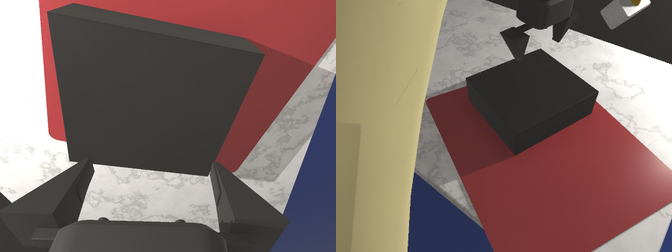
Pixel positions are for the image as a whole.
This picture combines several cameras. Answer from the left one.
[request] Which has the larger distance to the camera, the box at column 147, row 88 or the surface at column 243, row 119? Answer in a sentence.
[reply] The surface at column 243, row 119 lies farther out.
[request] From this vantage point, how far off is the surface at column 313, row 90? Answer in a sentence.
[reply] Its depth is about 0.275 m.
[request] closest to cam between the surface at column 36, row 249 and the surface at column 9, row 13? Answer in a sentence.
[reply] Pretty sure it's the surface at column 9, row 13.
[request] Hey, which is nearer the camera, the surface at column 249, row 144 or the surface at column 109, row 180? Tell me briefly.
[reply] The surface at column 249, row 144, it seems.
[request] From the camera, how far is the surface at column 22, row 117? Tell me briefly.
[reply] 0.294 m.
